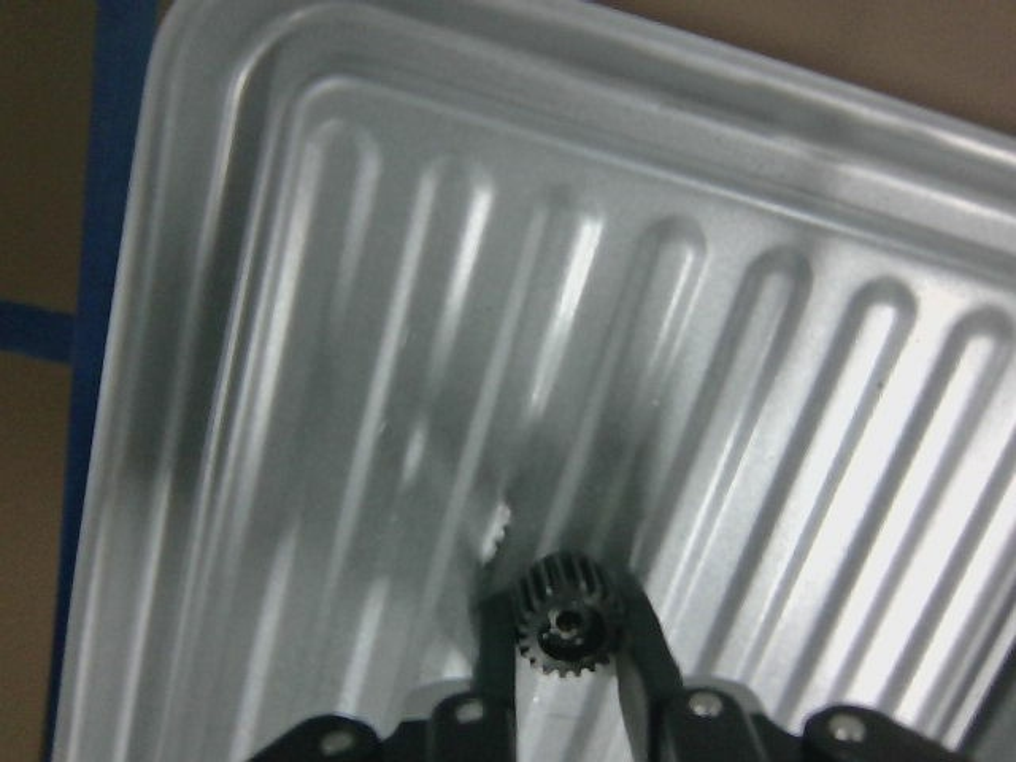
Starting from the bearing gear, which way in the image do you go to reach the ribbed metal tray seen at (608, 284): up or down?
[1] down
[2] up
[2] up
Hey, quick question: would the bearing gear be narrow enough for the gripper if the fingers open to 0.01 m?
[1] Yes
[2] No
[2] No
